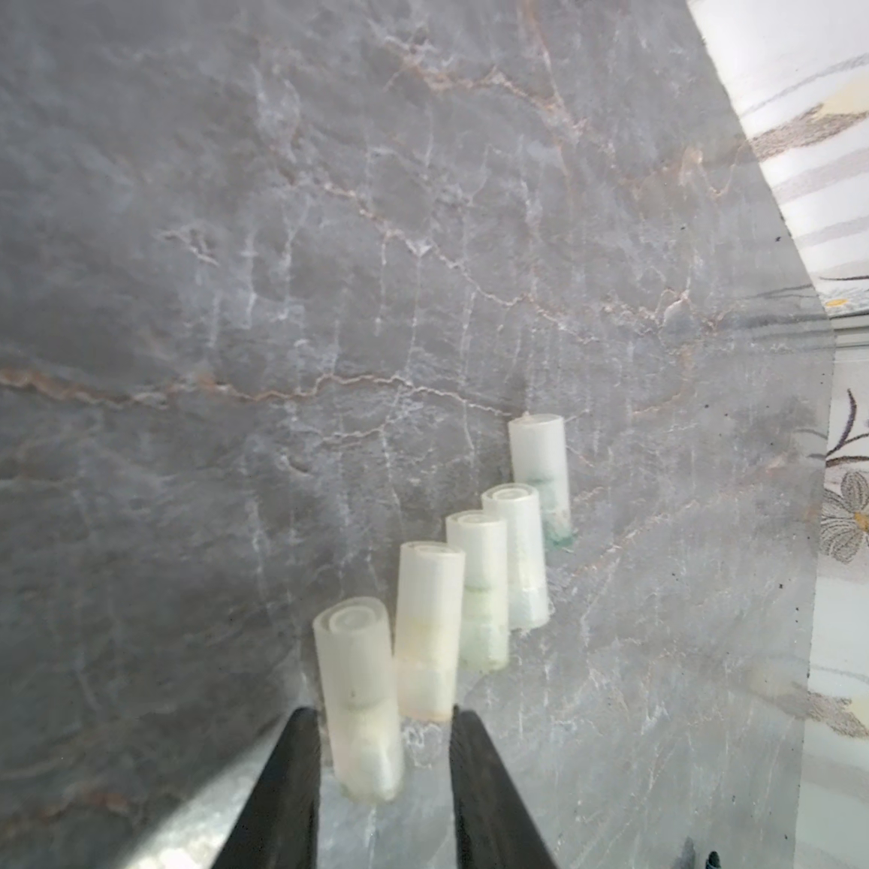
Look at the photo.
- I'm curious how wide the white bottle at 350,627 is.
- I'd say 15 mm.
